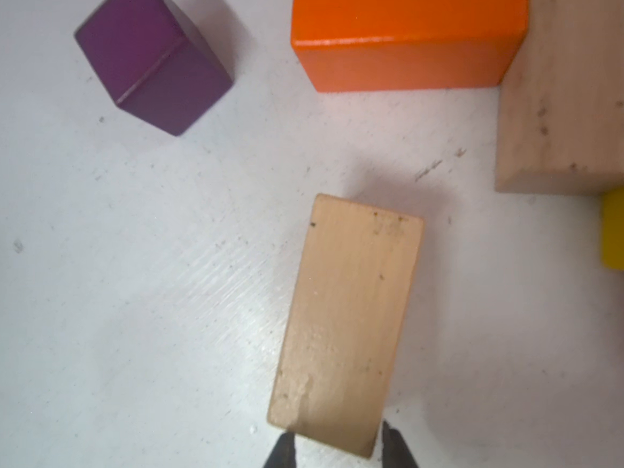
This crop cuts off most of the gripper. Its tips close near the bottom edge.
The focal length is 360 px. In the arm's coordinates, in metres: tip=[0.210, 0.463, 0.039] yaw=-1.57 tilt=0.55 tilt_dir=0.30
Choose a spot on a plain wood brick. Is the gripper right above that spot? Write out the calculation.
Plain wood brick: at (347, 325)
Spot straight below the gripper: (347, 451)
Error right in the picture: about 0.001 m
Error up in the picture: about 0.032 m
Picture right, in the arm's axes = (cos(yaw), sin(yaw)) = (cos(-1.57), sin(-1.57)) = (0.001, -1.000)
Picture up, in the arm's axes = (-sin(yaw), cos(yaw)) = (1.000, 0.001)
Move = error right * picture right + error up * picture up = 0.001 * (0.001, -1.000) + 0.032 * (1.000, 0.001) = (0.032, -0.001) m
Goal = tip + move = (0.210, 0.463) + (0.032, -0.001) = (0.242, 0.462) m
Length of the move = sqrt(0.032^2 + (-0.001)^2) = 0.032 m
Lined up (within 0.02 m)? 0.032 >= 0.02, so no
